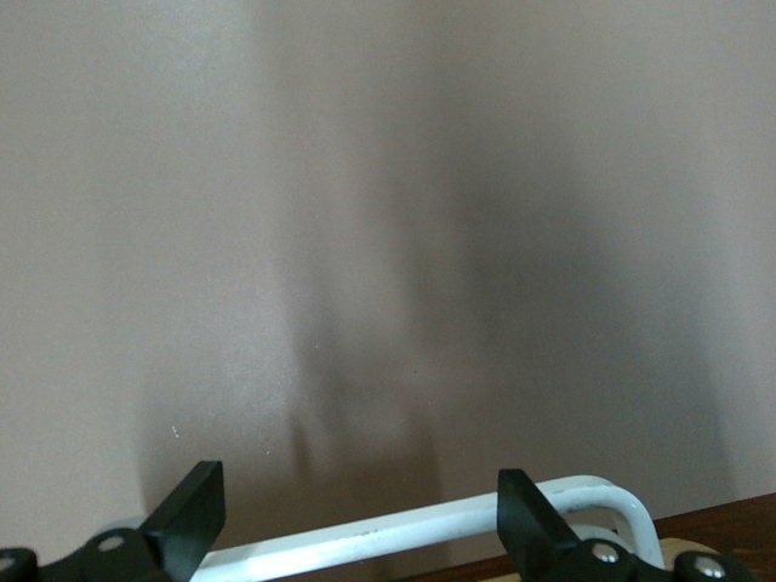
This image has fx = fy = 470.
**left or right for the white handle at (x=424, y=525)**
right

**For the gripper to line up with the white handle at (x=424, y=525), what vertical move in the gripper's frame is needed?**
down by 0.3 inches

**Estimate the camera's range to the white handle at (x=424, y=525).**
5.8 inches

